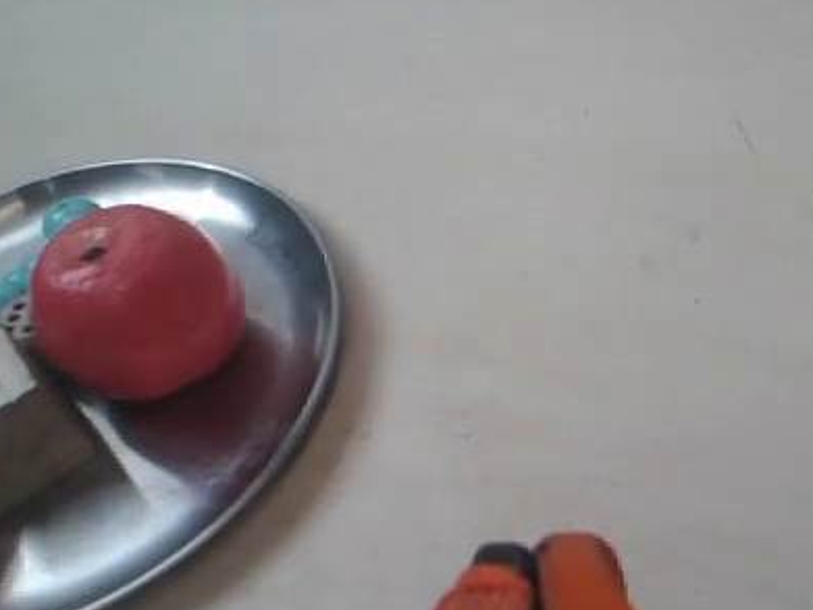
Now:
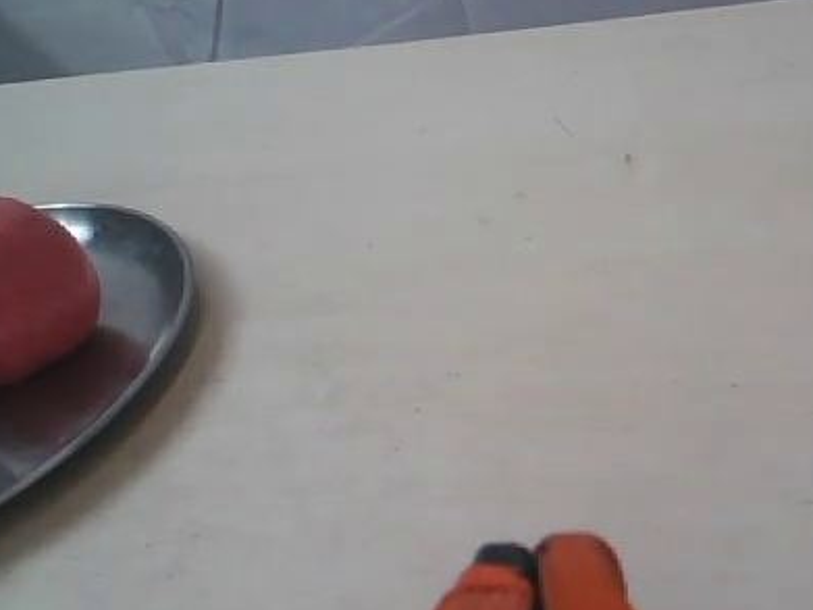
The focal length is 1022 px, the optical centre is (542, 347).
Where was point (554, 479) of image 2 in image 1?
out of view
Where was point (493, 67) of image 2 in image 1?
[671, 25]
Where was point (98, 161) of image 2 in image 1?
[236, 85]
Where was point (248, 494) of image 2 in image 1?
[389, 597]
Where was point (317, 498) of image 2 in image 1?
out of view
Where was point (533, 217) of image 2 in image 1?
[703, 269]
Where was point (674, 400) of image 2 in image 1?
out of view
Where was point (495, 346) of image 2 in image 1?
[652, 452]
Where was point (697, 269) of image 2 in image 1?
out of view
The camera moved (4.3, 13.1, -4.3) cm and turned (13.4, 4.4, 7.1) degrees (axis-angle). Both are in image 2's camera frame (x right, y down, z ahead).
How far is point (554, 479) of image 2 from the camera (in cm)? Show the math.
Same point in image 1: out of view, so can't triangulate
Depth by eye ≈ 36.4 cm
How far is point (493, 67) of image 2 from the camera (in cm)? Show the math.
Same point in image 1: (671, 25)
Lens distortion: small
With the camera's turn undone = (671, 25) rotated by (-13.4, -4.4, -7.1) degrees = (563, 267)
Shift in y = 267 - 67 = 200 px
Pixels from centre = 267 - 347 = -80 px
Depth = (focal length · move down - pixels from centre · move ahead) / shift = (1022 · 13.1 - (-80) · (-4.3)) / 200 = (13388.2 - 344) / 200 = 13044.2 / 200 = 65.2 cm
